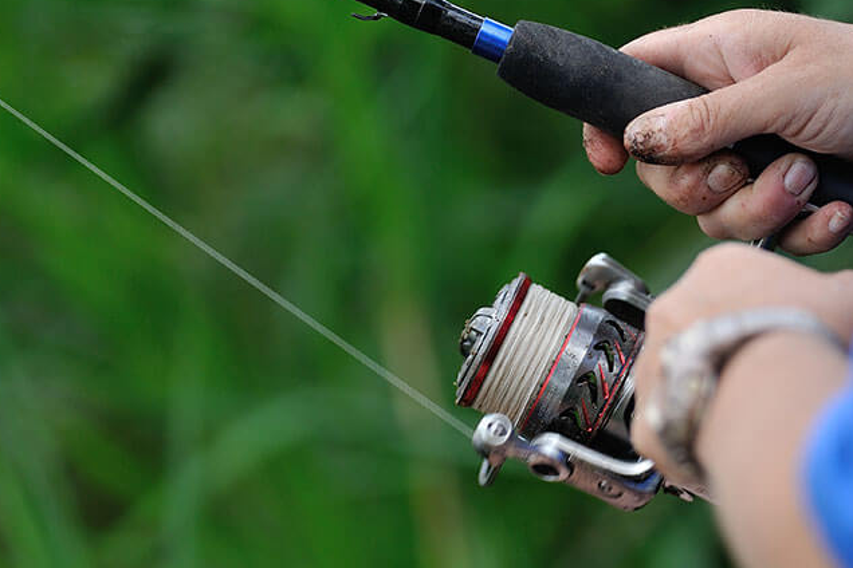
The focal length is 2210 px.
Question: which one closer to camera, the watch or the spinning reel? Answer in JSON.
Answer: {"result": "watch"}

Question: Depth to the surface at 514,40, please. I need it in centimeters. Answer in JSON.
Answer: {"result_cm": 76.4}

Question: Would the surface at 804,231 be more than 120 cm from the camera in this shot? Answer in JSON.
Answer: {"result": false}

